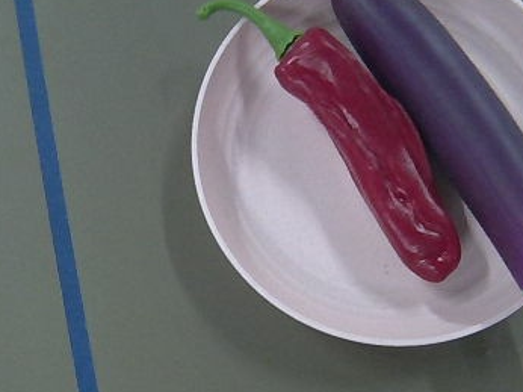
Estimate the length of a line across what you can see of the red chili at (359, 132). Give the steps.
Actual span ~ 15.4 cm
Edges: (259, 10), (460, 253)
Apparent span = sqrt((460 - 259)**2 + (253 - 10)**2) = 315 px
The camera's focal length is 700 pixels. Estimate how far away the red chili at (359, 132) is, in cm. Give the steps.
Depth = focal length * actual span / apparent span = 700 * 15.4 / 315 = 34.2 cm
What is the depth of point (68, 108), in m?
0.383
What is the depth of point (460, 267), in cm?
35.7
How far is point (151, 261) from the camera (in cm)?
37.3
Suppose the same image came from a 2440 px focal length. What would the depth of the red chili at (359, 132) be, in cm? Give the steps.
Depth = focal length * actual span / apparent span = 2440 * 15.4 / 315 = 119.3 cm
